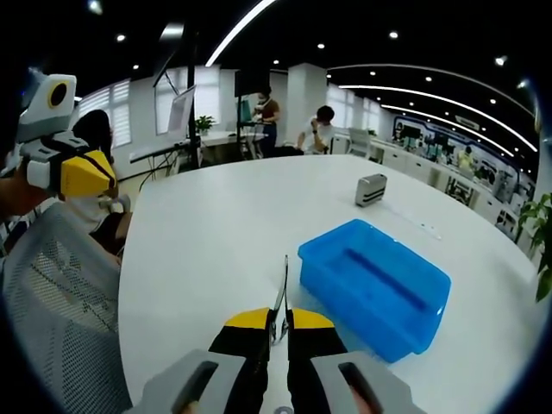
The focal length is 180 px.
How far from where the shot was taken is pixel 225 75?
3316 millimetres

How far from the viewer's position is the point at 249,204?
1.283 feet

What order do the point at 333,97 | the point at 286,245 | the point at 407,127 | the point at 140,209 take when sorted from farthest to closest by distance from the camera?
the point at 333,97, the point at 407,127, the point at 140,209, the point at 286,245

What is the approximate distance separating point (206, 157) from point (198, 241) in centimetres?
253.9

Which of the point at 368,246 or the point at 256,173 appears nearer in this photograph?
the point at 368,246

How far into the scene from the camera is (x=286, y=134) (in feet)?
13.606

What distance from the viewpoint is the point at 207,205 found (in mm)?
384

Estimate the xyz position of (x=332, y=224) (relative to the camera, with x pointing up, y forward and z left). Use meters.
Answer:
(-0.006, 0.333, -0.103)

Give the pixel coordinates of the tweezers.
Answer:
(282, 294)

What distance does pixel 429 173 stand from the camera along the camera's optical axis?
5.569 feet

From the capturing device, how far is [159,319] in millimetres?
150

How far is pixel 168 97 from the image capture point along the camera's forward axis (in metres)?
2.926

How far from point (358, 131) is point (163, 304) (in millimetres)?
3059

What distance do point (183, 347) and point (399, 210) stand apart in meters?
0.522

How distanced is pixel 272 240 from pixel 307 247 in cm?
10.0

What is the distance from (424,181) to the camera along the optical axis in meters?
1.782

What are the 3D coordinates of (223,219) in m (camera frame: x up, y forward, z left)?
(0.004, 0.336, 0.102)

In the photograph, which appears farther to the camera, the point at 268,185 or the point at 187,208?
the point at 268,185
